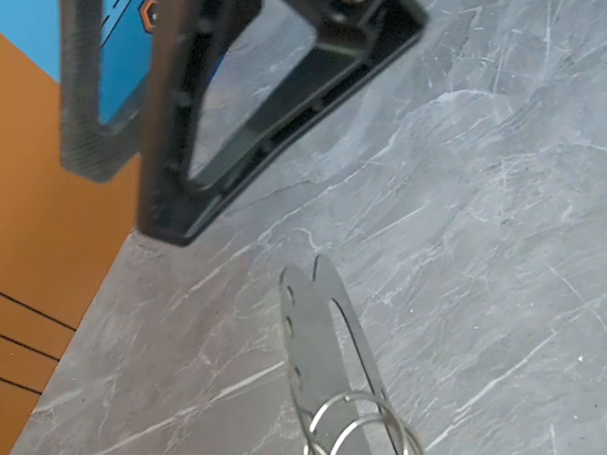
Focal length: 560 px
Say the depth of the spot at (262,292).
53.3 cm
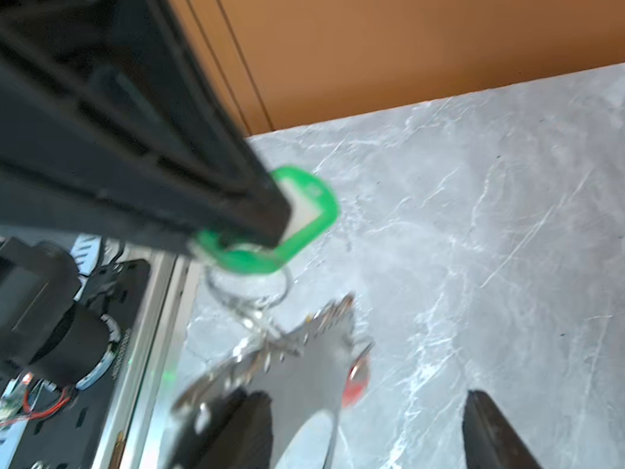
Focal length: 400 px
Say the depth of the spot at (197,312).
44.3 cm
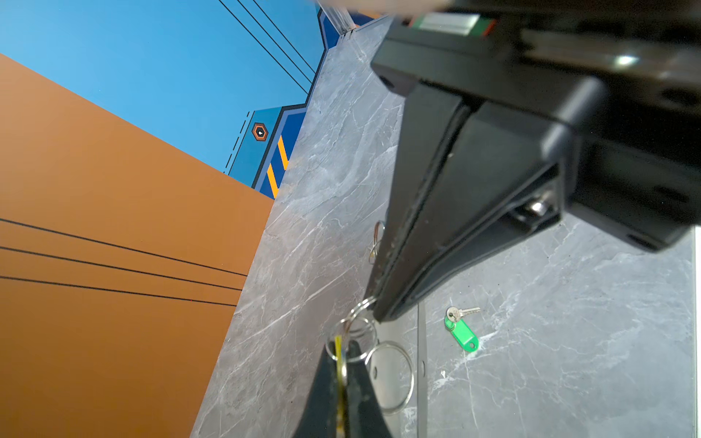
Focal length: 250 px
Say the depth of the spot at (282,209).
65.4 cm
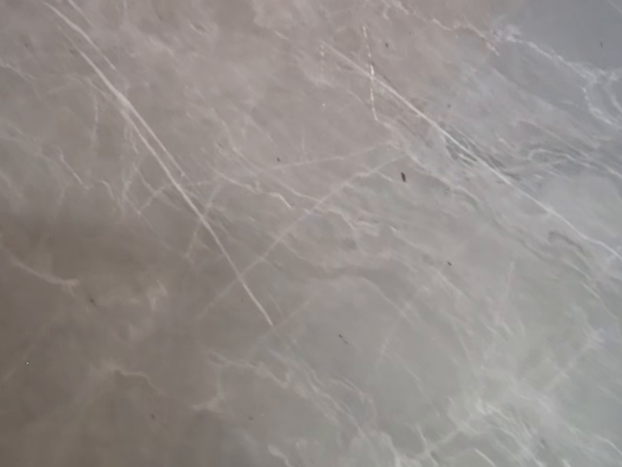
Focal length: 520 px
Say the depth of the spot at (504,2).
24.7 cm
